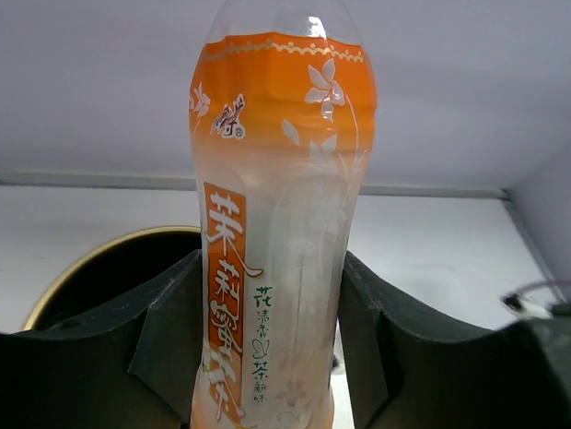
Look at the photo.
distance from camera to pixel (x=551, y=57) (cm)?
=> 58.6 cm from the camera.
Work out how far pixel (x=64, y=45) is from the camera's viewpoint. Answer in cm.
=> Somewhere near 45.6 cm.
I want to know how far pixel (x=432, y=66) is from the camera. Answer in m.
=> It's roughly 0.567 m from the lens.
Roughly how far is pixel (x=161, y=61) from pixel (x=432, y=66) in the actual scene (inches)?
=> Close to 16.1 in.
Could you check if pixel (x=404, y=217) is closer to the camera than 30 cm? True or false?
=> false
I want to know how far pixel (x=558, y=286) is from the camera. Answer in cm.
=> About 79.6 cm.
